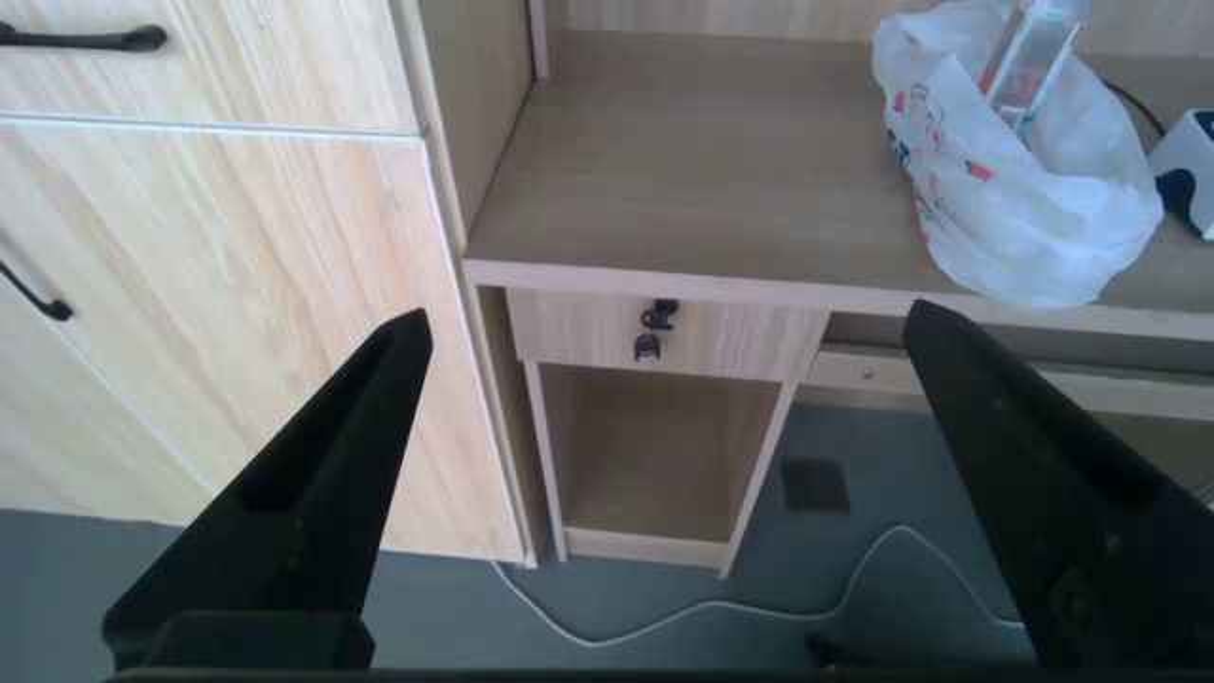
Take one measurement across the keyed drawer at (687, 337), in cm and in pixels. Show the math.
Physical size ≈ 28.2 cm
Edges: (512, 325), (817, 346)
Apparent size = √((817 − 512)² + (346 − 325)²) = 306 px
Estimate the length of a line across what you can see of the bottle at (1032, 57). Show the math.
Physical size ≈ 5.3 cm
Edges: (1000, 40), (1057, 71)
Apparent size = √((1057 − 1000)² + (71 − 40)²) = 65 px
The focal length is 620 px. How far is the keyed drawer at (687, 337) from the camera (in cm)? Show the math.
Distance from the camera = focal length × physical size ÷ apparent size = 620 × 28.2 ÷ 306 = 57.1 cm
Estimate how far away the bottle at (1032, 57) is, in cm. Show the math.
Distance from the camera = focal length × physical size ÷ apparent size = 620 × 5.3 ÷ 65 = 50.6 cm
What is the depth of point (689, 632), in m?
0.985
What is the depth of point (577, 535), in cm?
100.0
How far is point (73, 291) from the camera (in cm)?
61.6
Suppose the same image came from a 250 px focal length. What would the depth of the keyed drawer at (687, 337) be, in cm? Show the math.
Distance from the camera = focal length × physical size ÷ apparent size = 250 × 28.2 ÷ 306 = 23.0 cm
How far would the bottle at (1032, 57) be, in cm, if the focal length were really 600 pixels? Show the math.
Distance from the camera = focal length × physical size ÷ apparent size = 600 × 5.3 ÷ 65 = 48.9 cm
